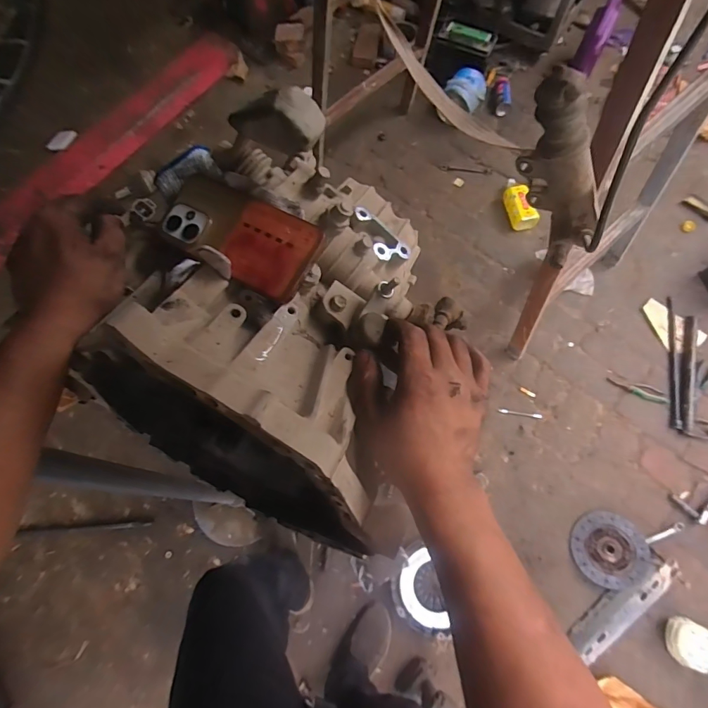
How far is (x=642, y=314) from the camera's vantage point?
146.8 centimetres

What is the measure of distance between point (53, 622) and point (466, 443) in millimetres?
1444

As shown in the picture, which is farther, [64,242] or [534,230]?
[534,230]

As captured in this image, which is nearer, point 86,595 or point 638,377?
point 86,595

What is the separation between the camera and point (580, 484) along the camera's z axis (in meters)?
1.348

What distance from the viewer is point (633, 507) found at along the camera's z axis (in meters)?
1.304

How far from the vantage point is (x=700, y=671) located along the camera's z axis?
1.108m

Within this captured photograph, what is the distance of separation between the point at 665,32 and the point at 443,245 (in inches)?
38.08

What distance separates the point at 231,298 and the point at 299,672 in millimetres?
1211

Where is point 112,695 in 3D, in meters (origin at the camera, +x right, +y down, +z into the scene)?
(-0.652, 0.921, 1.142)

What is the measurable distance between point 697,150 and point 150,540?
2.388 m

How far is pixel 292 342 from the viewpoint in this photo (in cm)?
39.7

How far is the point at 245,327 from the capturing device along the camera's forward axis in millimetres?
391

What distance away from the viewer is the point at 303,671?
1164 millimetres

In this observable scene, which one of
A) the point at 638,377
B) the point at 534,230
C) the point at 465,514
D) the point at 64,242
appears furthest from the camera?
the point at 534,230

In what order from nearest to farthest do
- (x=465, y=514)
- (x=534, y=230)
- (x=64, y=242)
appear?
(x=465, y=514), (x=64, y=242), (x=534, y=230)

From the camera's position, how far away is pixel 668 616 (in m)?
1.188

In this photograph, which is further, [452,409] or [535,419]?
[535,419]

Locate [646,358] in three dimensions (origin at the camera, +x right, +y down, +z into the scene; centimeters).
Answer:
(98.8, 1.5, 143.2)

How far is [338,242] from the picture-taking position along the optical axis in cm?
42.9

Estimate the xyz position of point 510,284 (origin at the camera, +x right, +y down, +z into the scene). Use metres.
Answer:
(0.580, -0.257, 1.569)

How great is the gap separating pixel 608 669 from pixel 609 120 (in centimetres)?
140.0

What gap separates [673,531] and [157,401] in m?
1.480
